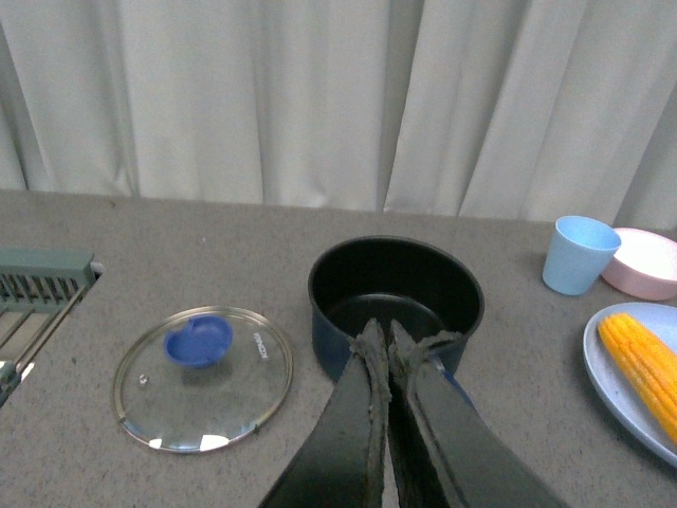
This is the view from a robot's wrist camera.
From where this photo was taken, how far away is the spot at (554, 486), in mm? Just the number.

348

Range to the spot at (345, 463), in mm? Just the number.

61

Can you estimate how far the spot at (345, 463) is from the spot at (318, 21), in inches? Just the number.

23.0

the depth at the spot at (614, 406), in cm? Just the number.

38.3

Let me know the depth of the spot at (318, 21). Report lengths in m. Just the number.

0.538

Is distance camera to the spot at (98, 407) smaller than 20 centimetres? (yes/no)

No.

